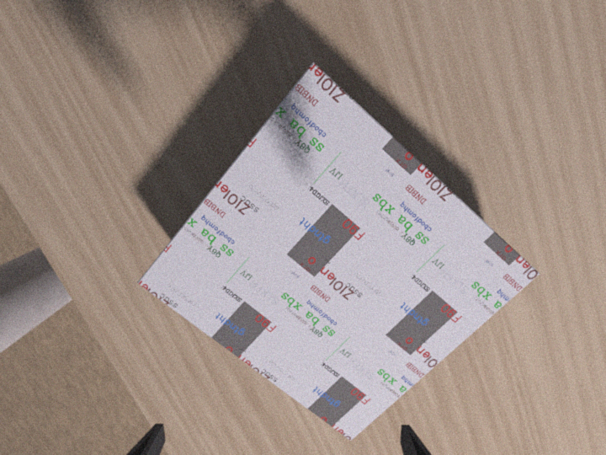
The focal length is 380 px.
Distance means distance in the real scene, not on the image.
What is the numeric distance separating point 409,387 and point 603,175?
0.216 meters

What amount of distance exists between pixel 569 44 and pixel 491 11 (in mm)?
60

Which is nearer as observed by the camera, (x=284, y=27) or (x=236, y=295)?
(x=236, y=295)

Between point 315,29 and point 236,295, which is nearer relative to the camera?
point 236,295

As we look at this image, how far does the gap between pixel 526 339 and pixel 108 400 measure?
1.547 metres

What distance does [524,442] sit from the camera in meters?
0.355

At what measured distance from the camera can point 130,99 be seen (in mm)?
281

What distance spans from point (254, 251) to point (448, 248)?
0.388ft

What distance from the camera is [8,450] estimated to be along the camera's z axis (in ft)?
4.956

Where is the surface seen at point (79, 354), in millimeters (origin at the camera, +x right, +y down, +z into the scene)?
(-816, 462, 1380)

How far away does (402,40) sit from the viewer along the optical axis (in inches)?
10.44

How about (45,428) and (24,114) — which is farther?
(45,428)

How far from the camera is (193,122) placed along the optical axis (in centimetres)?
28.4

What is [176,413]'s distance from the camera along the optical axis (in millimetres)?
357

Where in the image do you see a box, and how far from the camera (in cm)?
(335, 259), 23.4 cm

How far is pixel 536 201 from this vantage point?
0.293m

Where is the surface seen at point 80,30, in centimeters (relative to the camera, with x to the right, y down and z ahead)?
(-15.9, -14.0, 26.9)

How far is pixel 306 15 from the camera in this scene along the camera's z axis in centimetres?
26.3
